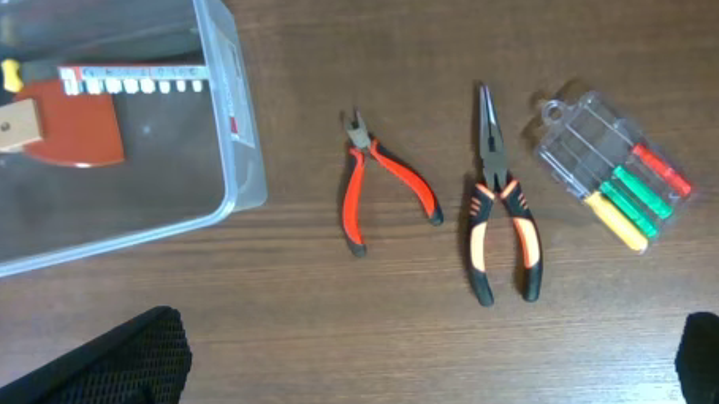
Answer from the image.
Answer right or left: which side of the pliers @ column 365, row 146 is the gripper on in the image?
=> right
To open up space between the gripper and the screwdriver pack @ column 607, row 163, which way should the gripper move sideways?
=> left
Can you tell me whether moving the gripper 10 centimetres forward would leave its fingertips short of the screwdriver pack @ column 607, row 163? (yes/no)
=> yes
